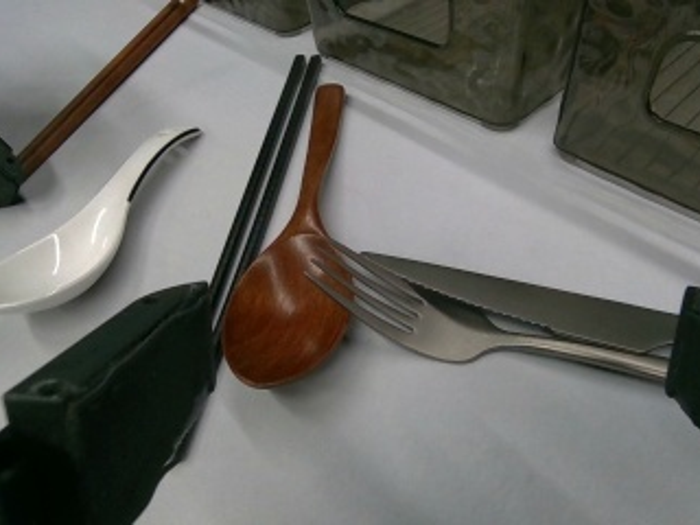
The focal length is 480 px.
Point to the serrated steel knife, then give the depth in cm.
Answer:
[541,307], 14.8 cm

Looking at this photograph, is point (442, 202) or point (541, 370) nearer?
point (541, 370)

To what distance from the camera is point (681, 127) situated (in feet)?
0.509

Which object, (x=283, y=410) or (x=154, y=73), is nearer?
(x=283, y=410)

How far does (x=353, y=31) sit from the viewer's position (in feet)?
0.857

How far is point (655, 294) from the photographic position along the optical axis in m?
0.151

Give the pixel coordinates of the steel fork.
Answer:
(442, 322)

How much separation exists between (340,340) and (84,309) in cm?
10.6

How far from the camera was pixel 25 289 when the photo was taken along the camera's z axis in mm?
185

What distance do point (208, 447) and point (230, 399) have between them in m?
0.015

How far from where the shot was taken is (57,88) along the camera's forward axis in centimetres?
32.5

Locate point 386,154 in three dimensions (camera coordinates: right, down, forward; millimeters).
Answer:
(18, -51, 225)

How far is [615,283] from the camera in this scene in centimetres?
15.7

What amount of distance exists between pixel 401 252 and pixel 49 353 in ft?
0.432

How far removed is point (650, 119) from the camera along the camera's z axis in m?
0.162

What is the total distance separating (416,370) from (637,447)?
0.065m

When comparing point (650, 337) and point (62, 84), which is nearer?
point (650, 337)

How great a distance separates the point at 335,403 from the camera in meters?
0.147

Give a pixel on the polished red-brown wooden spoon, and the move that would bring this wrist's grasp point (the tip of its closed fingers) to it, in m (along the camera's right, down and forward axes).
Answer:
(283, 307), offset (-0.040, 0.008, 0.044)

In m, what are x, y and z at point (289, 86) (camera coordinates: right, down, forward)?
(-0.034, -0.101, 0.275)
